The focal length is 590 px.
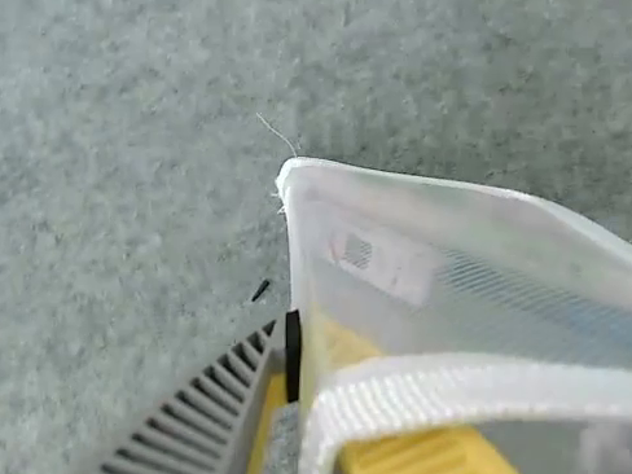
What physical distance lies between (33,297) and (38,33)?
0.14 meters

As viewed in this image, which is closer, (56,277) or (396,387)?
(396,387)

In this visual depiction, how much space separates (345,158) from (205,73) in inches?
3.40

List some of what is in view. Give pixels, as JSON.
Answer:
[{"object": "white label", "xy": [380, 260]}]

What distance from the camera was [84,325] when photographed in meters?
0.28

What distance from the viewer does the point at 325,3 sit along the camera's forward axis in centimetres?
31.7

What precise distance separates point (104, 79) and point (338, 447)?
270 millimetres

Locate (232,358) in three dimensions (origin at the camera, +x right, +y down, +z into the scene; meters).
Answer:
(-0.016, 0.023, 0.113)

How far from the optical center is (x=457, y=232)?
10.58 inches

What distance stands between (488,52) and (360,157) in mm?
91

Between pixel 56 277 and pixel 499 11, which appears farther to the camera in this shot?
pixel 499 11

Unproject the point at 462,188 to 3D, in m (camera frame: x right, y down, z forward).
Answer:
(0.072, -0.024, 0.288)

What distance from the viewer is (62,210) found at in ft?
0.97

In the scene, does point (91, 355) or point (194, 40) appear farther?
point (194, 40)

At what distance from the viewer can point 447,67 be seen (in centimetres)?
31.1

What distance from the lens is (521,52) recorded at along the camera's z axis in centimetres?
31.3

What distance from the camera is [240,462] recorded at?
0.306ft

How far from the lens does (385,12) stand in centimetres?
31.7
